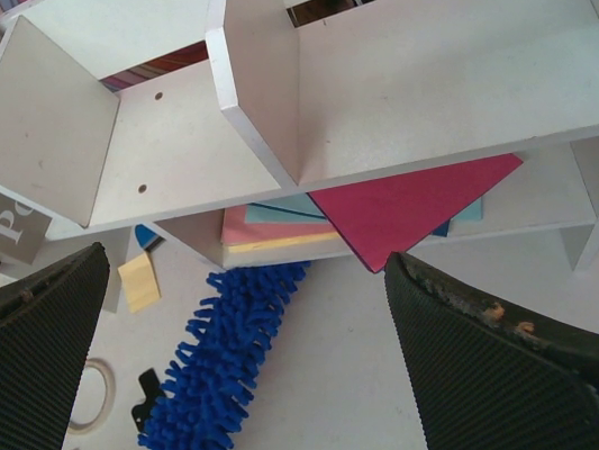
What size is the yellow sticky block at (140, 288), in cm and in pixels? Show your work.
Physical span ≈ 7.4 cm
Edges: (132, 259), (146, 306)
Span in pixels = √((146 - 132)² + (306 - 259)²) = 49 px
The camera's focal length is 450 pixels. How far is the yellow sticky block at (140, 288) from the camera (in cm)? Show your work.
Depth = focal length · physical span / span in pixels = 450 · 7.4 / 49 = 68.0 cm
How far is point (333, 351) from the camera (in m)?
0.48
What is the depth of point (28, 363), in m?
0.10
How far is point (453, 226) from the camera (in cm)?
36.0
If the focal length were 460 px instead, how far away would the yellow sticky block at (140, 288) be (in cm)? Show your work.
Depth = focal length · physical span / span in pixels = 460 · 7.4 / 49 = 69.5 cm
